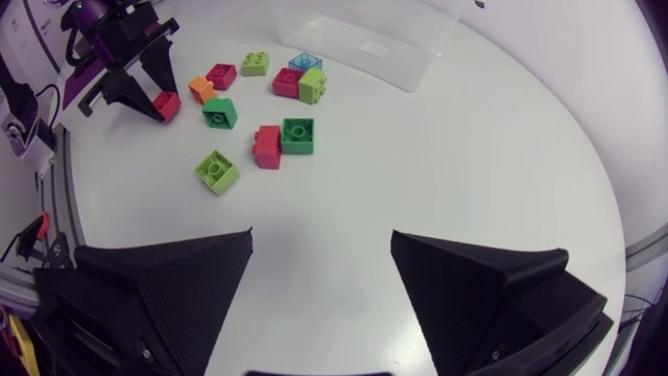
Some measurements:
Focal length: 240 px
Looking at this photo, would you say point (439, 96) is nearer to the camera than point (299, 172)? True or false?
False
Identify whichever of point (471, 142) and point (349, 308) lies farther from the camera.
point (471, 142)
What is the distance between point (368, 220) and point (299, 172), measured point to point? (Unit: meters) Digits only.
0.082
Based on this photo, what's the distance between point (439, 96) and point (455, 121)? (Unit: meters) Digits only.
0.047
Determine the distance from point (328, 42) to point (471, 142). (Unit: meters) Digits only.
0.237
